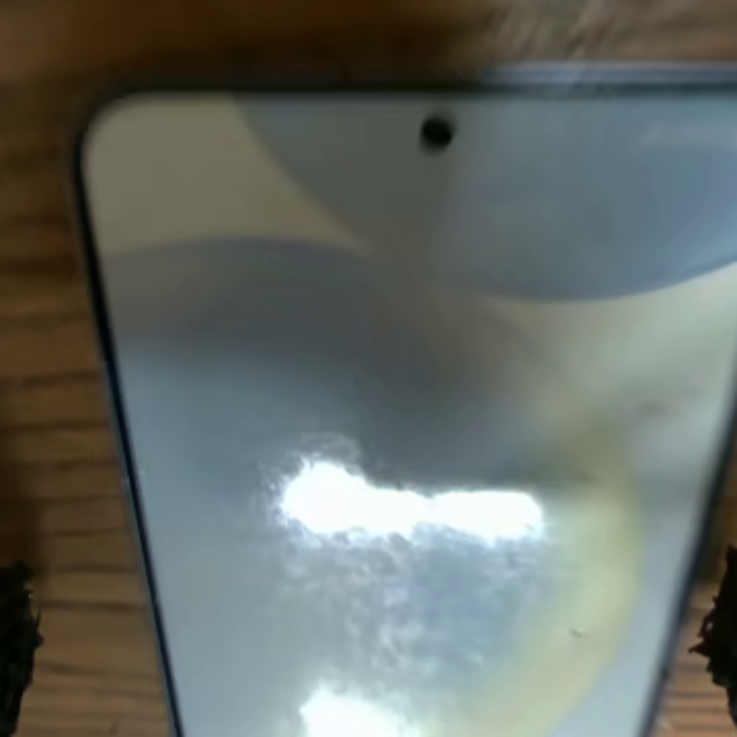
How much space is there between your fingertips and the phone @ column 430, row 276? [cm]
4.9
